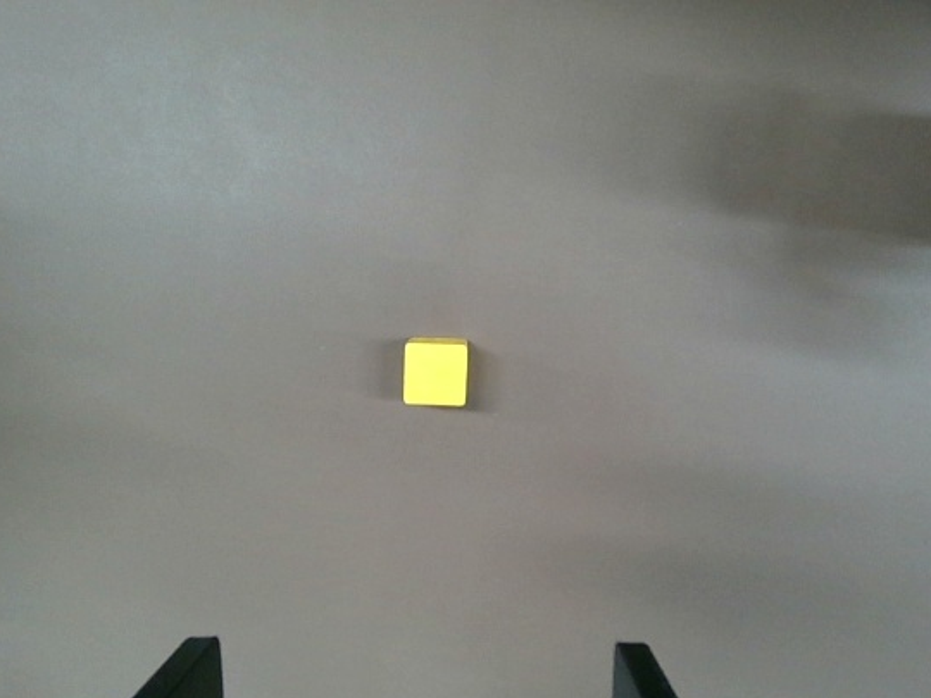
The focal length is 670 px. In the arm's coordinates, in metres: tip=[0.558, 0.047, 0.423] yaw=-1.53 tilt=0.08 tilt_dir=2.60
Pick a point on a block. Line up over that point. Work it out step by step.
Block: pixel (435, 373)
Where the gripper would land: (471, 397)
Gap right in the picture ≈ -0.027 m
Gap up in the picture ≈ 0.027 m
Picture right, in the arm's axes = (cos(yaw), sin(yaw)) = (cos(-1.53), sin(-1.53)) = (0.041, -0.999)
Picture up, in the arm's axes = (-sin(yaw), cos(yaw)) = (0.999, 0.041)
Move = gap right · picture right + gap up · picture up = -0.027 · (0.041, -0.999) + 0.027 · (0.999, 0.041) = (0.026, 0.028) m
Target = tip + move = (0.558, 0.047) + (0.026, 0.028) = (0.584, 0.075) m
Length of the move = √(0.026² + 0.028²) = 0.038 m
Lined up already (within 0.02 m)? 0.038 ≥ 0.02, so no
